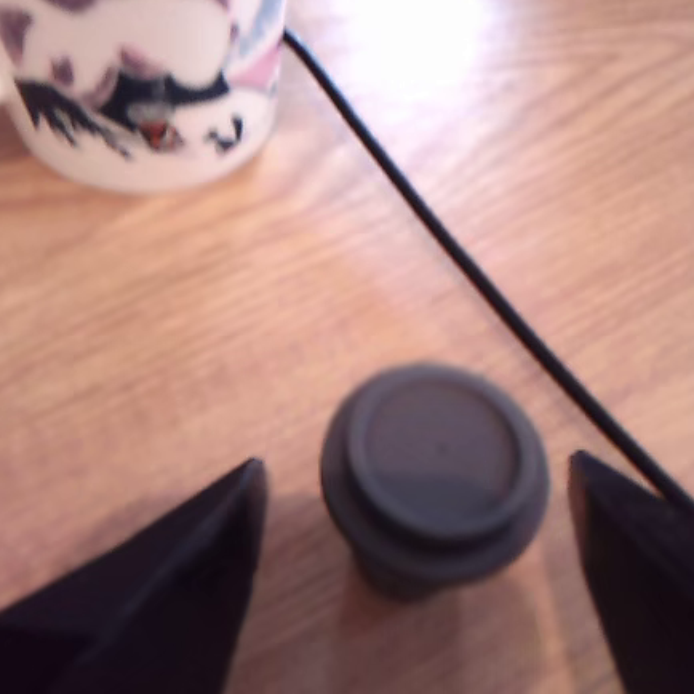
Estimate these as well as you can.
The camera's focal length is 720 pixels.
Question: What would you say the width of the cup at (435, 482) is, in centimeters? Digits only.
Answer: 3.4

